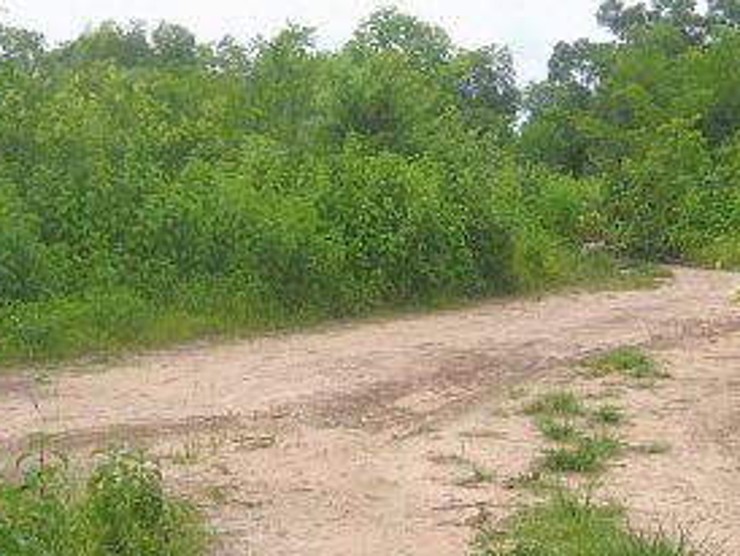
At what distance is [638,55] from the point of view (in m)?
25.3

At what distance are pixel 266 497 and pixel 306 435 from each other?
131 centimetres

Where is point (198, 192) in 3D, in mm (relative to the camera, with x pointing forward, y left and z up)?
(12746, 1551, 778)

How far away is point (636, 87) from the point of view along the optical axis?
2397cm

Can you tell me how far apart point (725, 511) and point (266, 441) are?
8.28ft

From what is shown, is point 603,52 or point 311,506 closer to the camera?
point 311,506

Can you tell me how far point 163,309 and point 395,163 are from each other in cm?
387

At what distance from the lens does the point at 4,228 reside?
36.1 ft

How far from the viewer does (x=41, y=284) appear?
11.0 m

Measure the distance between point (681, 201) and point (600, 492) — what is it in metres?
14.7

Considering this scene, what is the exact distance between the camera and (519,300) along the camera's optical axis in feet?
48.1

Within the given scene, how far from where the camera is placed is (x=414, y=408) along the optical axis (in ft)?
27.5

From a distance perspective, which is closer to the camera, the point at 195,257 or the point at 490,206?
the point at 195,257

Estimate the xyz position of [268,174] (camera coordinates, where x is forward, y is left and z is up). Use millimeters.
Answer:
(13918, 1002, 1039)

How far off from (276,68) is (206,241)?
22.3 feet

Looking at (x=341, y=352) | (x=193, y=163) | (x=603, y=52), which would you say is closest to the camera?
(x=341, y=352)

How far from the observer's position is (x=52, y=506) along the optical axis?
4519 millimetres

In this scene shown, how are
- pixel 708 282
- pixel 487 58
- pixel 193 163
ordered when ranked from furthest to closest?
pixel 487 58 > pixel 708 282 > pixel 193 163

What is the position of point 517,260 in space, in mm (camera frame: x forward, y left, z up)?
(15325, -1621, 197)

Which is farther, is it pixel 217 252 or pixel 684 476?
pixel 217 252

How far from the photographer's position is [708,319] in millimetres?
12681

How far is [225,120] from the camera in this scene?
16547 mm

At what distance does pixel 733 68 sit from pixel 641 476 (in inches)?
762
